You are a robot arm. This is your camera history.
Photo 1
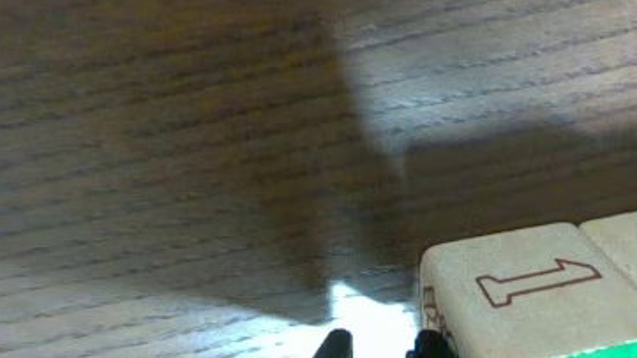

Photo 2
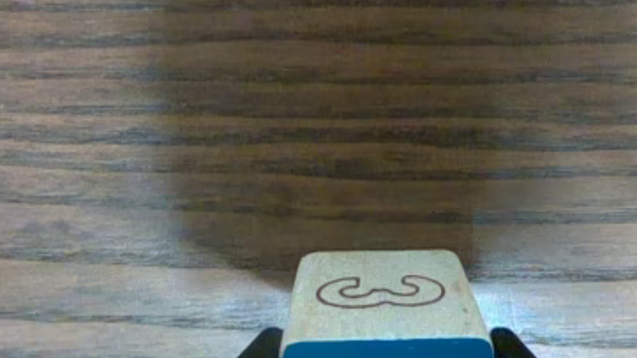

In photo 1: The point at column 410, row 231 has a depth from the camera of 9.7 centimeters.
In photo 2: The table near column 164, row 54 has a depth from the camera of 10.0 centimeters.
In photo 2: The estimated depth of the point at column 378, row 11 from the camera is 9.5 centimeters.
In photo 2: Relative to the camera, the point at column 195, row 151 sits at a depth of 10.4 centimeters.
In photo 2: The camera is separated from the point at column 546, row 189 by 10.2 centimeters.
